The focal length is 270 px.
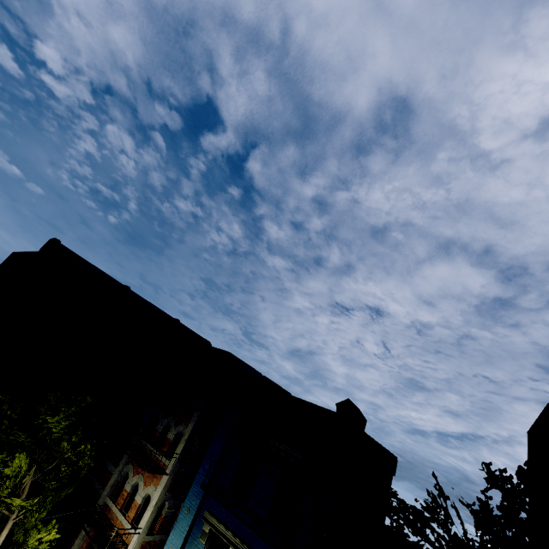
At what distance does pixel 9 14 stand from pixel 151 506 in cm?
11401

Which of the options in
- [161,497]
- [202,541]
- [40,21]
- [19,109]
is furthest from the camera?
[19,109]

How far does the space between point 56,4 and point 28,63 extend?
55.6 feet

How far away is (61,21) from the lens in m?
75.7

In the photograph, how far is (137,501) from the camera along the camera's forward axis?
461 inches

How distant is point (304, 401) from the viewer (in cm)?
1002

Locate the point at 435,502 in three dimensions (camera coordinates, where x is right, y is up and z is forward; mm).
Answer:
(2479, -3510, 4230)

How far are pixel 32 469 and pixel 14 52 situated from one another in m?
111

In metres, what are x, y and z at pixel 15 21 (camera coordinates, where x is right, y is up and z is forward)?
(-66.94, 65.39, 70.81)

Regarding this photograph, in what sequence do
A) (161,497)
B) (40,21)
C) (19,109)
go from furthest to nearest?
(19,109) → (40,21) → (161,497)

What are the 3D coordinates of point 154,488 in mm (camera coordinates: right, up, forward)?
(-5085, -9094, 11664)

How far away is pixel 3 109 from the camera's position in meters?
77.6

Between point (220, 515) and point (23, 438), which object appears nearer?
point (23, 438)

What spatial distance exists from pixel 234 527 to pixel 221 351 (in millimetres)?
6685

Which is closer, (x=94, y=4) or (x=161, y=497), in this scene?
(x=161, y=497)

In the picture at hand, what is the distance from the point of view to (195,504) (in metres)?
10.1

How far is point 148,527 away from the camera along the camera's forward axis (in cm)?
1095

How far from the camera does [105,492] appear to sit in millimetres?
12578

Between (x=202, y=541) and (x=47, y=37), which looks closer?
(x=202, y=541)

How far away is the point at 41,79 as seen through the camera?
262 ft

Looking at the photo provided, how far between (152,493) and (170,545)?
2.39 metres

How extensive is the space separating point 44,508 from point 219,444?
5548 millimetres

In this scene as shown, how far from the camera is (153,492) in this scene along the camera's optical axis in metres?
11.6
